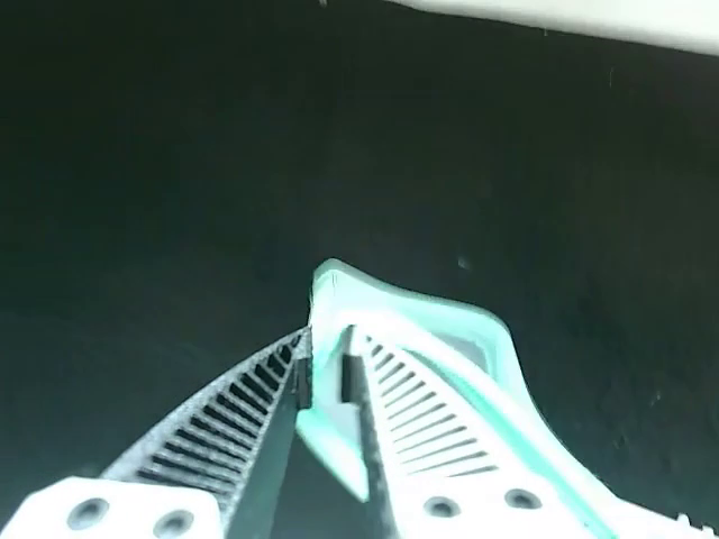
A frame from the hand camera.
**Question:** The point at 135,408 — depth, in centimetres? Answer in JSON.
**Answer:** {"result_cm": 25.4}

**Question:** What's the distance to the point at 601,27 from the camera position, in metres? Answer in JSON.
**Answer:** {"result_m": 0.261}

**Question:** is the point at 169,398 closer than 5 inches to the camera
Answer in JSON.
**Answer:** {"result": false}

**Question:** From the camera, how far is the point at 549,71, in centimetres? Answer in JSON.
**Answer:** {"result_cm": 26.4}

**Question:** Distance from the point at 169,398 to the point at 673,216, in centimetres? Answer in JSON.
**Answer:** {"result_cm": 26.9}

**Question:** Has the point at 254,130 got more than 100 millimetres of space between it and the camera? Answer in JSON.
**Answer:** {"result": true}

